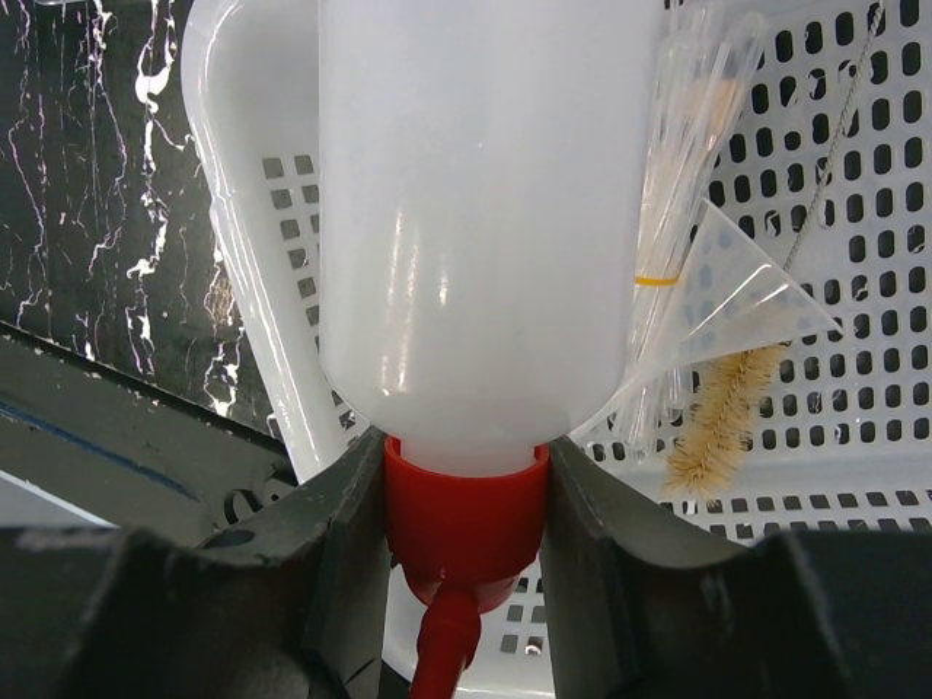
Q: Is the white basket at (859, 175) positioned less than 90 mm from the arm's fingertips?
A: no
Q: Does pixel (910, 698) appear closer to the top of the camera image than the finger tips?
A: no
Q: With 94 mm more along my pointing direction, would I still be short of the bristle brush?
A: no
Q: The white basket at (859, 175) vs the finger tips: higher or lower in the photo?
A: higher
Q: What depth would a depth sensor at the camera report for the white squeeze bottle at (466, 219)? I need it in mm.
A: 81 mm
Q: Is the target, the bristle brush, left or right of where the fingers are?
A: right
